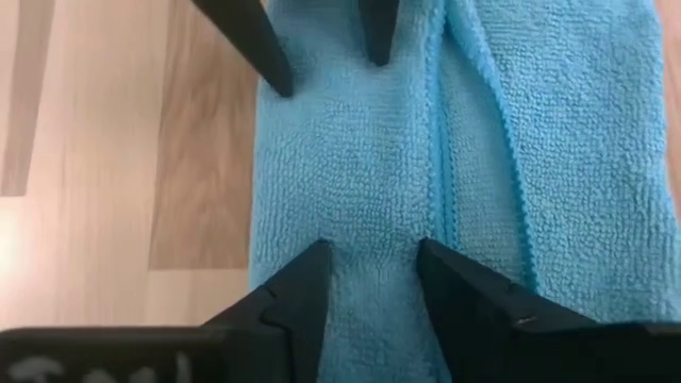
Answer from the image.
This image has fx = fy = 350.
The left-right offset of the blue towel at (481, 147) with respect to the end effector is 35 mm right.
In the gripper's frame, the blue towel sits relative to its pointing line, up or down, at 30 mm up.
Measured along the approach axis, the fingertips are short of the blue towel by 16 mm.
